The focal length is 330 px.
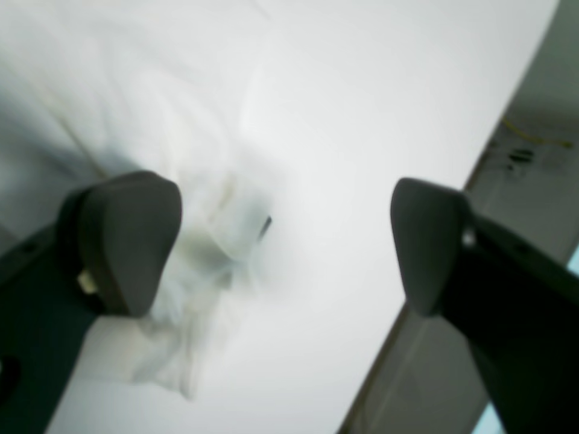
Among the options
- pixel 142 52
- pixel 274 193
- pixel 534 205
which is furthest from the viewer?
pixel 534 205

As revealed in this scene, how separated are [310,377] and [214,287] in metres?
0.143

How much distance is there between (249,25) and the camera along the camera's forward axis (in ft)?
0.637

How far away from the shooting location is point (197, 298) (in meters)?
0.228

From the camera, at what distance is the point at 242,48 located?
7.74 inches

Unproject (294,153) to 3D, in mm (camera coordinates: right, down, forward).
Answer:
(3, -45, 233)

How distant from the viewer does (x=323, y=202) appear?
256 mm

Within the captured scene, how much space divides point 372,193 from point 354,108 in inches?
2.76

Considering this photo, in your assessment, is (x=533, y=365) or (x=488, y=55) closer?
(x=533, y=365)

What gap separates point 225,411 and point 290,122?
0.236 meters

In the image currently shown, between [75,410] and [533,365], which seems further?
[75,410]

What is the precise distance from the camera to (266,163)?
22.5 cm

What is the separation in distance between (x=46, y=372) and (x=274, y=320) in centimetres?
21.4

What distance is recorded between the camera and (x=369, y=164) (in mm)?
266

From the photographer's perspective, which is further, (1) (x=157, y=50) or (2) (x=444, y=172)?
(2) (x=444, y=172)

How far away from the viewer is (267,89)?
0.693 feet

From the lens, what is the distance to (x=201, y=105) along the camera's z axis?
0.193 metres

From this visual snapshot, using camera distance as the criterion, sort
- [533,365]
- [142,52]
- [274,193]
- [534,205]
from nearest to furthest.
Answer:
1. [533,365]
2. [142,52]
3. [274,193]
4. [534,205]

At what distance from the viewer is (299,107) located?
22.5 centimetres

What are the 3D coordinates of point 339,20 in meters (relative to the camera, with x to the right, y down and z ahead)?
(0.033, -0.131, 0.221)

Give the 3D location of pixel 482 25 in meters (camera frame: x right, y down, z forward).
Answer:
(0.159, -0.158, 0.277)

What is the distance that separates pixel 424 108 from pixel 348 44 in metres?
0.089

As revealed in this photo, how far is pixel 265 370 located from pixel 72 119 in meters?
0.231
